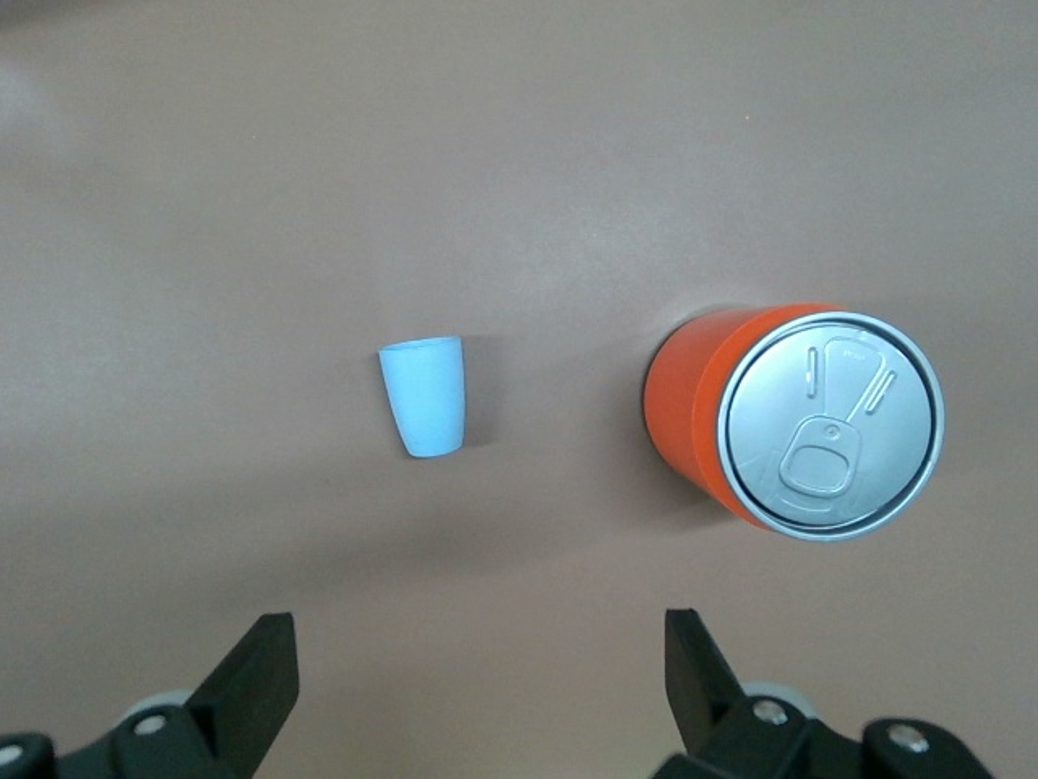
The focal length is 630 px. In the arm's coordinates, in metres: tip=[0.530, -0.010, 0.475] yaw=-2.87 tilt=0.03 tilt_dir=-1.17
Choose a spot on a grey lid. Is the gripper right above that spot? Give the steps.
Grey lid: pixel (831, 426)
Going straight down, the gripper lands at: (510, 412)
Offset right in the image ≈ 0.229 m
Offset up in the image ≈ 0.011 m, after correcting for the viewing angle (in raw pixels, the point is below the landing spot)
Image right, in the arm's axes = (cos(yaw), sin(yaw)) = (cos(-2.87), sin(-2.87)) = (-0.963, -0.268)
Image up, in the arm's axes = (-sin(yaw), cos(yaw)) = (0.268, -0.963)
Move = offset right × image right + offset up × image up = 0.229 × (-0.963, -0.268) + 0.011 × (0.268, -0.963) = (-0.218, -0.072) m
Target = tip + move = (0.530, -0.010) + (-0.218, -0.072) = (0.312, -0.082) m
Length of the move = √((-0.218)² + (-0.072)²) = 0.230 m
Lined up (within 0.02 m)? 0.230 ≥ 0.02, so no
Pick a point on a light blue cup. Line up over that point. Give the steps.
Light blue cup: pixel (424, 372)
Going straight down, the gripper lands at: (510, 412)
Offset right in the image ≈ -0.077 m
Offset up in the image ≈ 0.044 m
Image right, in the arm's axes = (cos(yaw), sin(yaw)) = (cos(-2.87), sin(-2.87)) = (-0.963, -0.268)
Image up, in the arm's axes = (-sin(yaw), cos(yaw)) = (0.268, -0.963)
Move = offset right × image right + offset up × image up = -0.077 × (-0.963, -0.268) + 0.044 × (0.268, -0.963) = (0.086, -0.022) m
Target = tip + move = (0.530, -0.010) + (0.086, -0.022) = (0.616, -0.032) m
Length of the move = √(0.086² + (-0.022)²) = 0.089 m
Lined up to begin with (within 0.02 m)? 0.089 ≥ 0.02, so no
